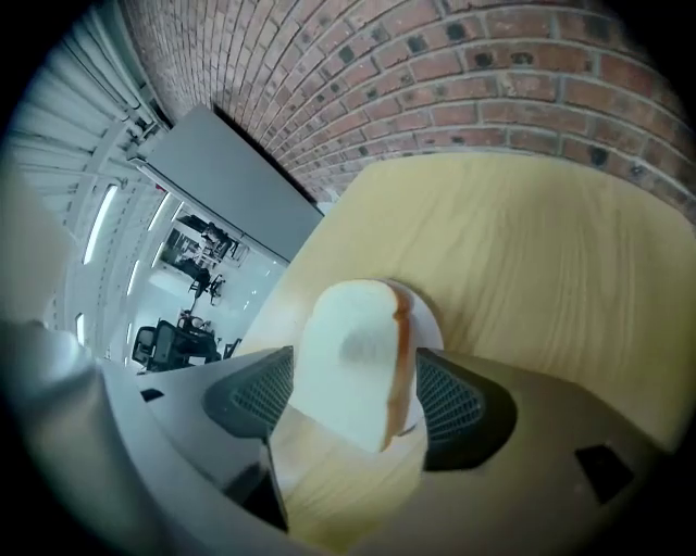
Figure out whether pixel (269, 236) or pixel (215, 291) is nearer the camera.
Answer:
Pixel (269, 236) is closest.
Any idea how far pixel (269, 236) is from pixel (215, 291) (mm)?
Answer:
Roughly 2515 millimeters.
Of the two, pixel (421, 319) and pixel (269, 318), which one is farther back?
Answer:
Pixel (269, 318), I'd say.
